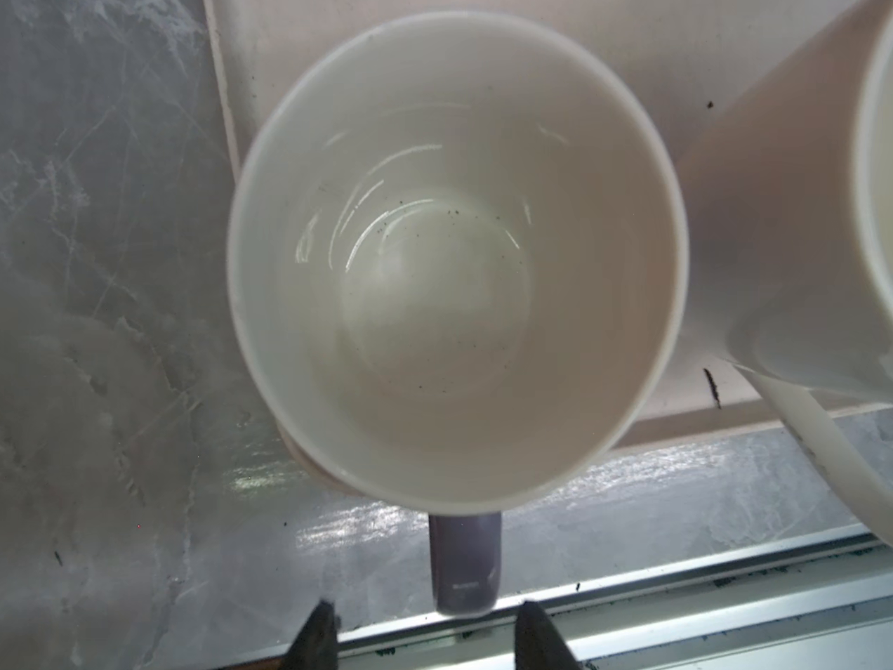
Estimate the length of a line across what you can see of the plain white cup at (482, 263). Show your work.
True size: about 8.4 cm
Endpoints: (227, 263), (687, 263)
Size in the image = 687 - 227 = 460 px
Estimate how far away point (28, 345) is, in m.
0.175
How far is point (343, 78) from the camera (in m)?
0.089
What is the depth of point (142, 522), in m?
0.180
